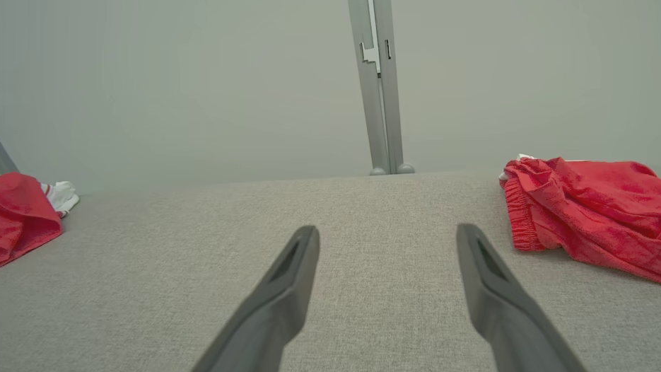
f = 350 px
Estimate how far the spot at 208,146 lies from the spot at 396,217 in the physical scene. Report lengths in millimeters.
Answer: 536 mm
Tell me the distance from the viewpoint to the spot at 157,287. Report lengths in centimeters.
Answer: 30.6 cm
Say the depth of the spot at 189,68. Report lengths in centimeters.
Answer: 68.7 cm
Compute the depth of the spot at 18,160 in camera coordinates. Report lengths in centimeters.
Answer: 84.6 cm
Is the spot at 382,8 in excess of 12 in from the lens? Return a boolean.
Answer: True
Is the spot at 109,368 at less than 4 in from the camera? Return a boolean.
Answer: False
